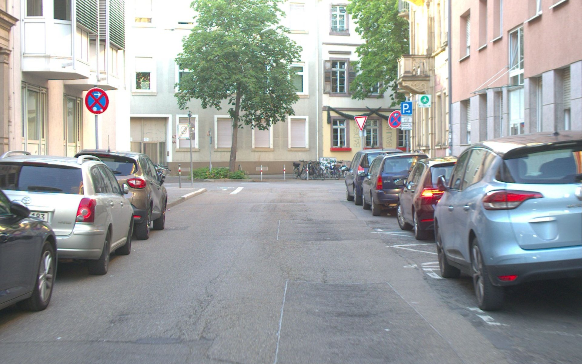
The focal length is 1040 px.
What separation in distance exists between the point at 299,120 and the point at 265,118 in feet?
18.0

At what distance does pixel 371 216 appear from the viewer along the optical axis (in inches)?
980

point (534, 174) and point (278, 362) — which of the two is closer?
point (278, 362)

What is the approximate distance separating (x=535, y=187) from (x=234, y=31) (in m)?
52.6

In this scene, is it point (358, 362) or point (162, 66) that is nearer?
point (358, 362)

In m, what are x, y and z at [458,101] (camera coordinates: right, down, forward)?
(5.84, -2.64, 35.72)

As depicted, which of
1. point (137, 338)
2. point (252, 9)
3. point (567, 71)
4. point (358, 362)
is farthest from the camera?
point (252, 9)

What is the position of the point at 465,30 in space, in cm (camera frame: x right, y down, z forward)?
(587, -490, 3461)

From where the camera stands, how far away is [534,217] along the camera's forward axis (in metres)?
9.40

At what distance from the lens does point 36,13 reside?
79.9 feet

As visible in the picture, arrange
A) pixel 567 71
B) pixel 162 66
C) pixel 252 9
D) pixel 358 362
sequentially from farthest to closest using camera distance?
pixel 162 66 → pixel 252 9 → pixel 567 71 → pixel 358 362

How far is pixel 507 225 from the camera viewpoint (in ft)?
30.9

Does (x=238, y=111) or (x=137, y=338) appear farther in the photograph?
(x=238, y=111)

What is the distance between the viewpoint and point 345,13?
227 feet

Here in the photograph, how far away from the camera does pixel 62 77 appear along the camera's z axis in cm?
2631

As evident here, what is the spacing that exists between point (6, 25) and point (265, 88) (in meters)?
36.2

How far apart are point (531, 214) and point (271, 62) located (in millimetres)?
52114

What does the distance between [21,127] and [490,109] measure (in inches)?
548

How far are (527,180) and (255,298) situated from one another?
308 cm

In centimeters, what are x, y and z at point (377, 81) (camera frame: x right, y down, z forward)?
(551, -599, 6468)

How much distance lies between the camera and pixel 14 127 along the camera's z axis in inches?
890

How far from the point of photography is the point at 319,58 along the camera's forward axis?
68.4 m

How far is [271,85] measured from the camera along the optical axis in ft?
192
